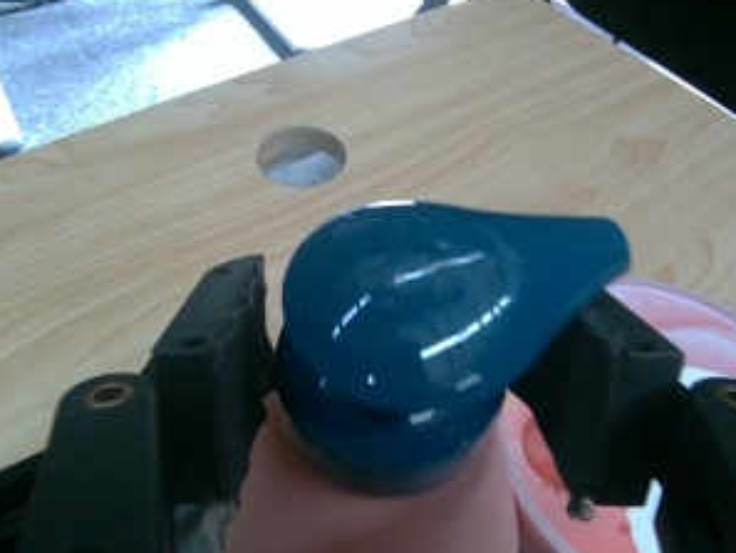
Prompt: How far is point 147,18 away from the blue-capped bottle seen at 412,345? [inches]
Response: 65.7 inches

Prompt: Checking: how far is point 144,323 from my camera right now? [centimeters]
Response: 23.1 centimeters

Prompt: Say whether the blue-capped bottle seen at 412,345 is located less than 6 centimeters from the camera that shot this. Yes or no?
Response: no

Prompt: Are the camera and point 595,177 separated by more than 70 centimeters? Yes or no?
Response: no

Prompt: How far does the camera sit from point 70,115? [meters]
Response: 1.194 meters

